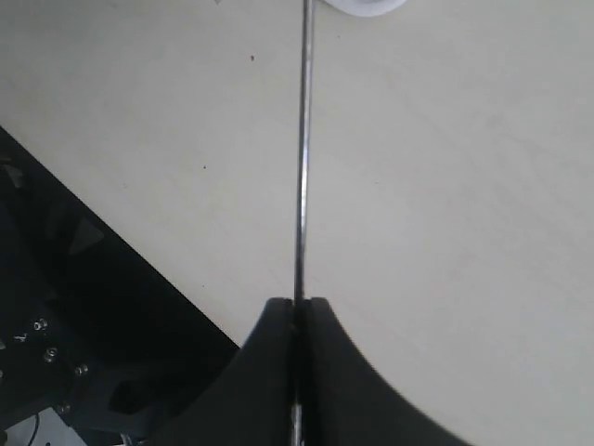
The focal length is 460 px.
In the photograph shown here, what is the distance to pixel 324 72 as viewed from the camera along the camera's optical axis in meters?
0.27

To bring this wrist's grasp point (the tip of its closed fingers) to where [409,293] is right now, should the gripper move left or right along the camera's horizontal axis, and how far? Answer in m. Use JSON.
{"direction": "right", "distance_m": 0.065}

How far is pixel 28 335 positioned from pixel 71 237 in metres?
0.14

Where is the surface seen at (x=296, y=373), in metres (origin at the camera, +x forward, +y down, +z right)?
(0.111, 0.040, 0.000)

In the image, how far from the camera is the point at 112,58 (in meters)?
0.34

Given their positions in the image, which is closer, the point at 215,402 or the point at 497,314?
the point at 215,402

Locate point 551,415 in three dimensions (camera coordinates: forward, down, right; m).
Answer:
(0.232, 0.106, 0.129)

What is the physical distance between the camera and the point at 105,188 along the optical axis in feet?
1.16

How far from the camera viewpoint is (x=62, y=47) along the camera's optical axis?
35.9 cm

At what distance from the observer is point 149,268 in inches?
13.78

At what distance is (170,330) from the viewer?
0.38 m

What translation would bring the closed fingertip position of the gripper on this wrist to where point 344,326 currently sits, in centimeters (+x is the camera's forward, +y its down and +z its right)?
(15.7, 4.1, 3.0)

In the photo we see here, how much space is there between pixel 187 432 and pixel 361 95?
0.23 metres

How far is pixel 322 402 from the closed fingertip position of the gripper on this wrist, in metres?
0.05

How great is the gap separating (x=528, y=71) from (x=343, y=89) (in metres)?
0.09

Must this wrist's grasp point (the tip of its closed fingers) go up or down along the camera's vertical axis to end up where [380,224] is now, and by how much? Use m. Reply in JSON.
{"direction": "up", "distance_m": 0.021}

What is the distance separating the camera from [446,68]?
9.45 inches

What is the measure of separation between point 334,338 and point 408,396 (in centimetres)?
19.7

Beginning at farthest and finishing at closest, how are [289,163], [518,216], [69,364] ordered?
[69,364] > [289,163] > [518,216]

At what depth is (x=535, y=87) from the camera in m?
0.22

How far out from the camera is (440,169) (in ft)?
0.81

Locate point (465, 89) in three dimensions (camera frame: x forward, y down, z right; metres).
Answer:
(0.237, -0.060, 0.087)

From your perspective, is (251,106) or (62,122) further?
(62,122)

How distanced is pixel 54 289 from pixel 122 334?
0.15m

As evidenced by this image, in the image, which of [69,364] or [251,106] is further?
[69,364]

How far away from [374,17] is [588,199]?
14.3cm

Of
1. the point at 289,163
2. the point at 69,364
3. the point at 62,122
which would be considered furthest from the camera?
the point at 62,122
